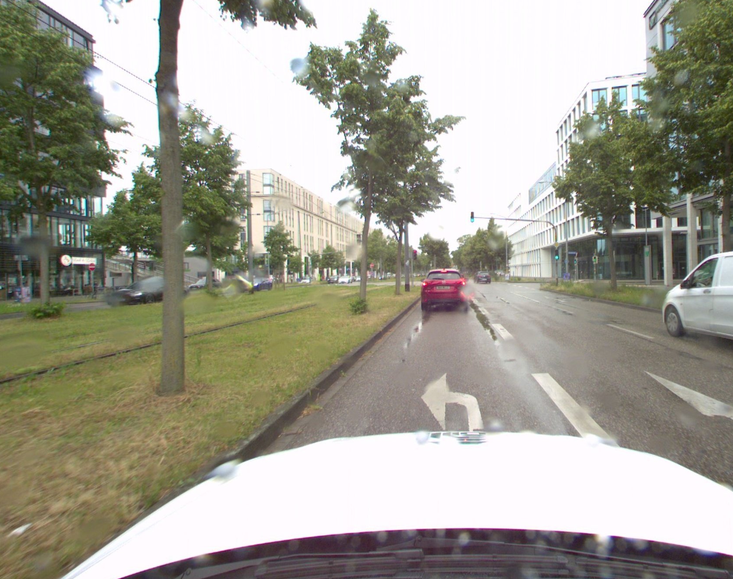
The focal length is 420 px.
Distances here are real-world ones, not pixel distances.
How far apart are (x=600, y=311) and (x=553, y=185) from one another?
12.8 metres

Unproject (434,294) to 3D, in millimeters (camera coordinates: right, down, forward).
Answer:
(2638, 200, 15716)

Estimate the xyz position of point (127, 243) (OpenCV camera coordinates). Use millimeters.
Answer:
(-17987, -3623, 36790)

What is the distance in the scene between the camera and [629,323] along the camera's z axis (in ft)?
34.8

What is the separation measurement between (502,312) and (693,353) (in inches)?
333

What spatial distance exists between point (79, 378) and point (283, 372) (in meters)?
3.03

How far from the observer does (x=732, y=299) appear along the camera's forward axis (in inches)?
252

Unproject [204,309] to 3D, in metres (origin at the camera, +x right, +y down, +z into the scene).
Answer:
(-6.49, 0.80, 19.23)

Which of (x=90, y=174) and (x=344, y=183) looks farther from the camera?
(x=90, y=174)

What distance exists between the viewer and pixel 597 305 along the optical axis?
16.7 metres

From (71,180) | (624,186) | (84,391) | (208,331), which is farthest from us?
(624,186)

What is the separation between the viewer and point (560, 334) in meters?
9.24

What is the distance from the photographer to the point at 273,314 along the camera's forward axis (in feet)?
53.4

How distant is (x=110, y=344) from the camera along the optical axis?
10.1m

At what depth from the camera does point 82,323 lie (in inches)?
634

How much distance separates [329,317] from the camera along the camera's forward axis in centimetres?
1387

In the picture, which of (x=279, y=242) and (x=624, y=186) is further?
(x=279, y=242)

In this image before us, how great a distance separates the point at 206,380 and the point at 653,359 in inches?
264

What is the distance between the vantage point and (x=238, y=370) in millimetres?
6523

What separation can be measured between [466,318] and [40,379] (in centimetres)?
997

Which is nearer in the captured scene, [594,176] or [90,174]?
[90,174]

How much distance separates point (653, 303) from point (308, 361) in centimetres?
1424

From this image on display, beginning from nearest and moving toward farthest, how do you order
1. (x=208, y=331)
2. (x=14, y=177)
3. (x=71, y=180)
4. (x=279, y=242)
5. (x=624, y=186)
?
(x=208, y=331) < (x=71, y=180) < (x=14, y=177) < (x=624, y=186) < (x=279, y=242)
